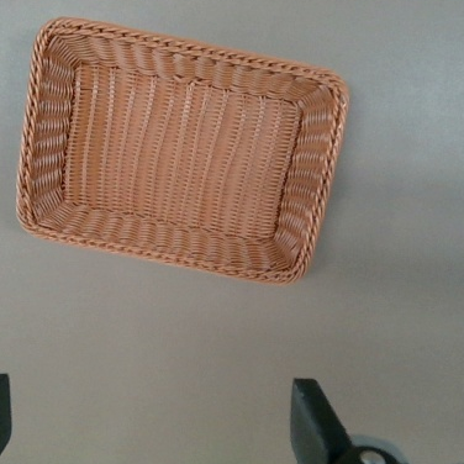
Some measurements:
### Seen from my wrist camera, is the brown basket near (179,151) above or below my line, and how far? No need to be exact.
11 cm up.

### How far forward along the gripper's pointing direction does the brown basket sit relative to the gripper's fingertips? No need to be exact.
~43 cm.

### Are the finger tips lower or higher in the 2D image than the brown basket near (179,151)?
Lower.

